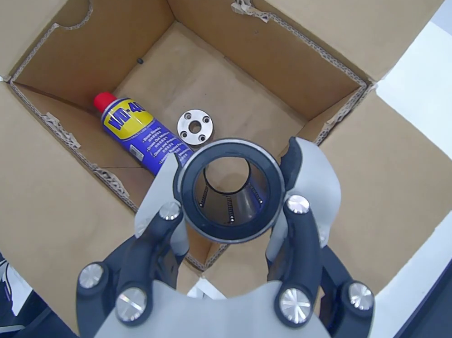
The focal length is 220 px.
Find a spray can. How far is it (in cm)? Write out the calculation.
Pixel: (126, 121)
Edge pixels: (124, 148), (152, 115)
Apparent size = √((152 − 124)² + (148 − 115)²) = 43 px
Physical size ≈ 6.1 cm
Distance from the camera = focal length × physical size / apparent size = 220 × 6.1 / 43 = 31.2 cm
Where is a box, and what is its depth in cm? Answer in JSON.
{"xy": [275, 30], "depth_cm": 21.6}
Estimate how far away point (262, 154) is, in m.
0.103
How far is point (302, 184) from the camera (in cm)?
8.9
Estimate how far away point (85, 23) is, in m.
0.237
